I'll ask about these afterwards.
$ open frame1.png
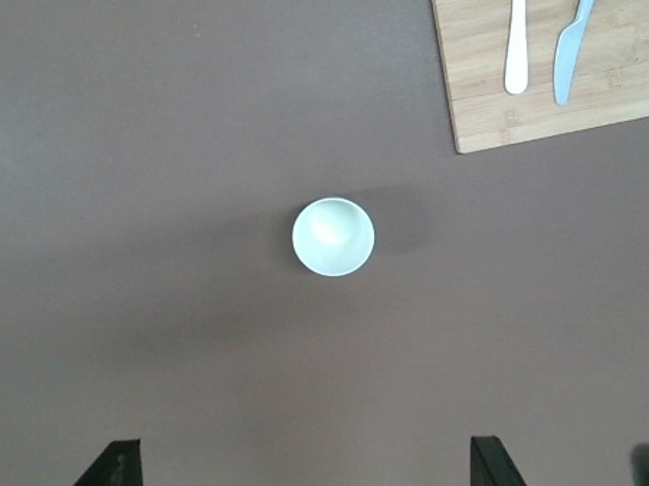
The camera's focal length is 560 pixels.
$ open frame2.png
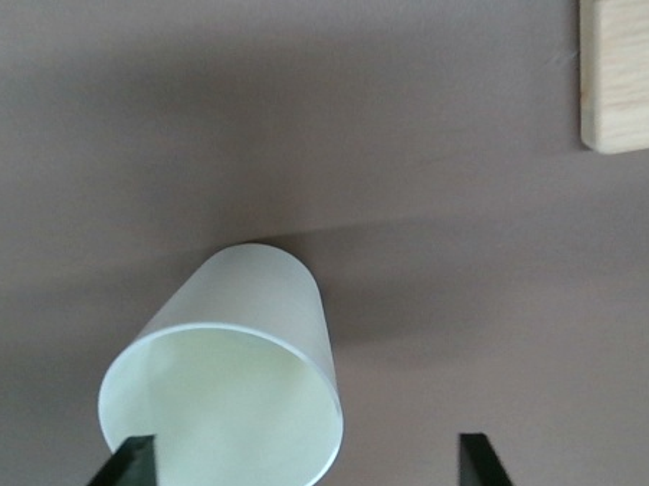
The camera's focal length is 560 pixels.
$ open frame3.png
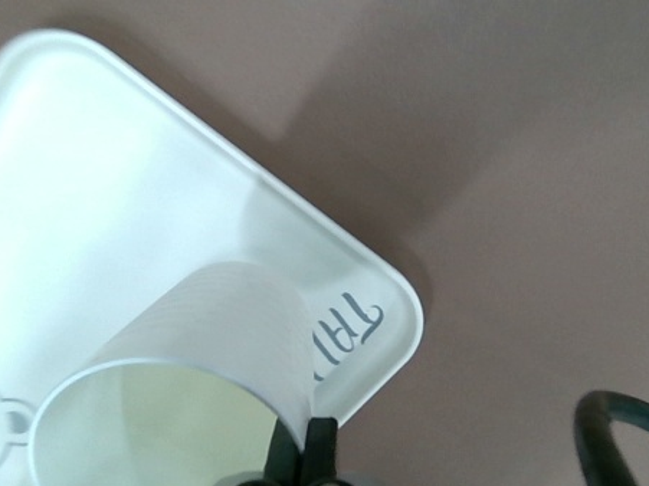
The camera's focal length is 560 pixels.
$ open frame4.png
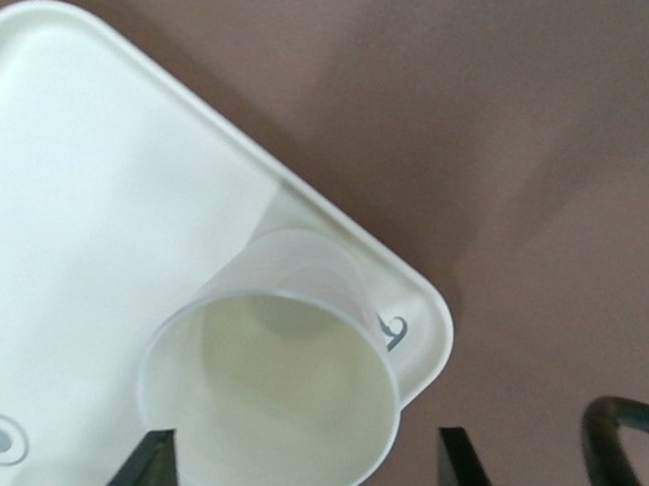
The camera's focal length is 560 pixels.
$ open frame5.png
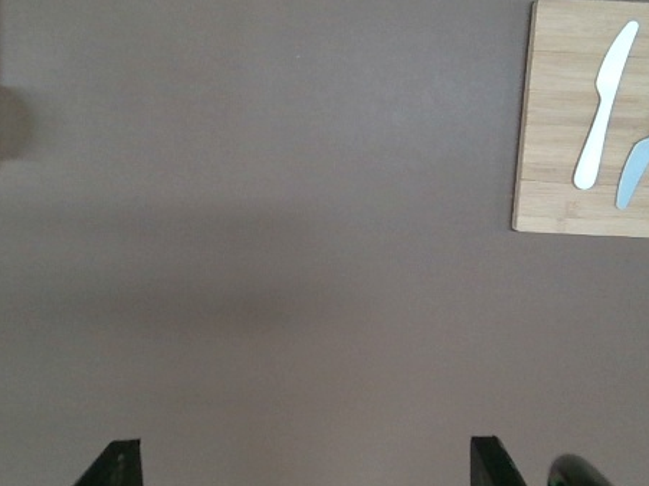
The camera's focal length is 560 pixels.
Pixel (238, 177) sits 0.60 meters from the camera.
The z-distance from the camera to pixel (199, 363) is 0.64 meters.
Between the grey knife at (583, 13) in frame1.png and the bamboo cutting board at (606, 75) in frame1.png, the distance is 0.07 meters.
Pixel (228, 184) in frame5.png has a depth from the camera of 0.60 meters.
